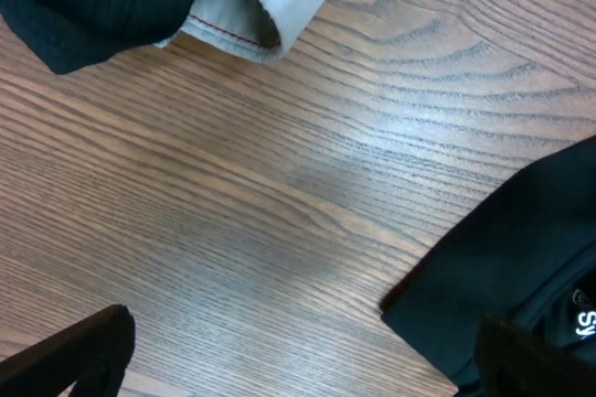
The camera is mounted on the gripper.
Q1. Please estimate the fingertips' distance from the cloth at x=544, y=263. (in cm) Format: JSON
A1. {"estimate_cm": 20.2}

